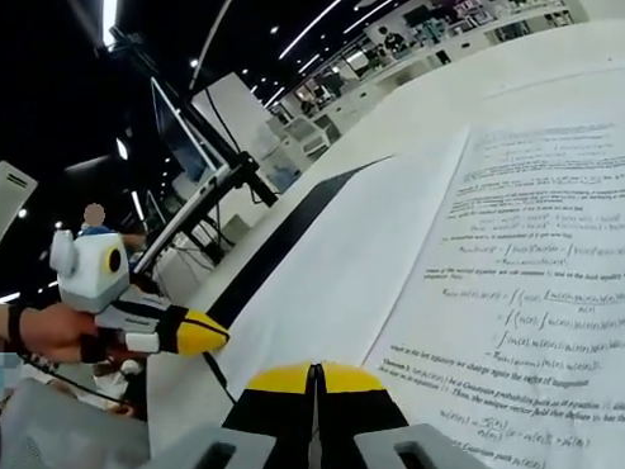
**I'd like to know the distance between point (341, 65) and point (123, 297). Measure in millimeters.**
5736 millimeters

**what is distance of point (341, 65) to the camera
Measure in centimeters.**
467 centimeters

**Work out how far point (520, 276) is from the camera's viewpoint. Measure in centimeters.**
9 centimeters

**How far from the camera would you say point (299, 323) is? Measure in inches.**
7 inches

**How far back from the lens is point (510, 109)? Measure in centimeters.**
21 centimeters

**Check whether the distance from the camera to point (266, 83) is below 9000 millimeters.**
yep

